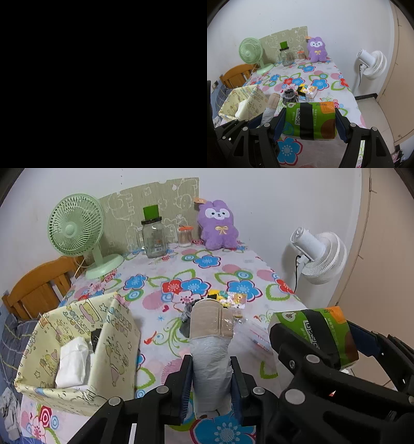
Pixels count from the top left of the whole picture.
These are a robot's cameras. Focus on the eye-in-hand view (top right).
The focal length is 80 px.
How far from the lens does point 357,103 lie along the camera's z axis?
105.8cm

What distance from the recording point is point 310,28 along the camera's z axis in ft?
1.65

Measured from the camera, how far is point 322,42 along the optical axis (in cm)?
52.8

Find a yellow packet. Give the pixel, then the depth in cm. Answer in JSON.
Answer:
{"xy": [309, 90], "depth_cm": 29.6}

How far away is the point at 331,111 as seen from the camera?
0.320 feet

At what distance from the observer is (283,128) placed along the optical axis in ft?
0.31

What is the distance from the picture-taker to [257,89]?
0.24 meters

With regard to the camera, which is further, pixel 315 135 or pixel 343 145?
pixel 343 145

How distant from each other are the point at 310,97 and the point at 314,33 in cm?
54.3

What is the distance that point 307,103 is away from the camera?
0.368ft

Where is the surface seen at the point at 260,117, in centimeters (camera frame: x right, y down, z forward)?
(-9.6, 5.6, 12.5)

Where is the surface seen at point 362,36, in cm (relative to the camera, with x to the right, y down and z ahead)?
(50.0, -49.2, 50.8)

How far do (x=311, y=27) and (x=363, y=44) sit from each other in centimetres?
51.9

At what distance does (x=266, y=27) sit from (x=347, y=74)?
917 mm

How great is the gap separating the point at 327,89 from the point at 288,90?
0.529 feet

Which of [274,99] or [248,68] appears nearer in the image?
[274,99]

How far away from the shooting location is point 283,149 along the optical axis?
16.2cm

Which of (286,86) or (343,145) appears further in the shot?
(286,86)
